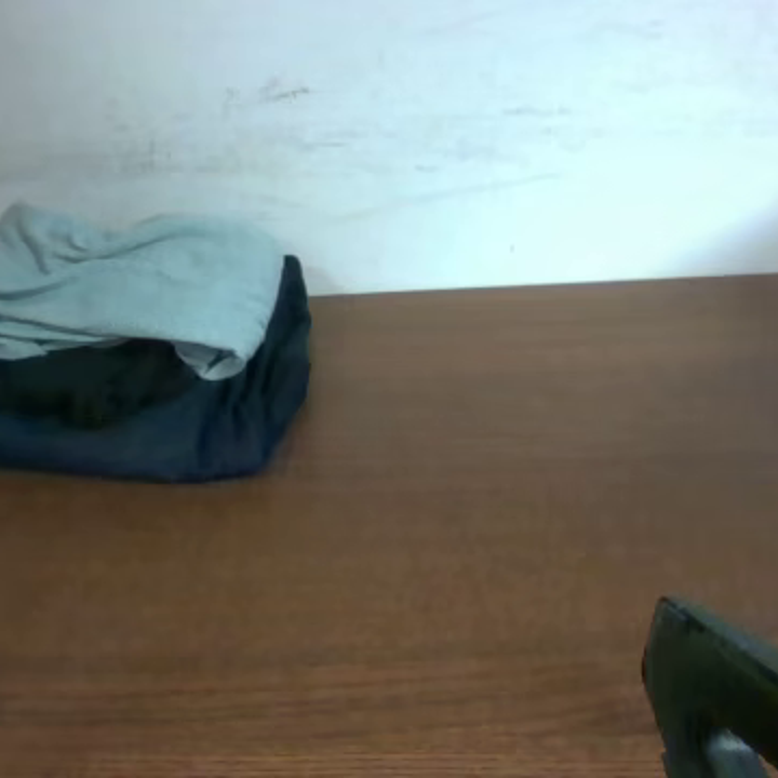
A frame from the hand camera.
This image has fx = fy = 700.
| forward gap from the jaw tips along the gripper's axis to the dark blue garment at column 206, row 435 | 10.8 inches |
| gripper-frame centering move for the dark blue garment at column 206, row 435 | left: 2.3 inches, down: 4.9 inches |
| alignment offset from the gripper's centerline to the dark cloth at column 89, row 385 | left: 5.1 inches, down: 4.1 inches |
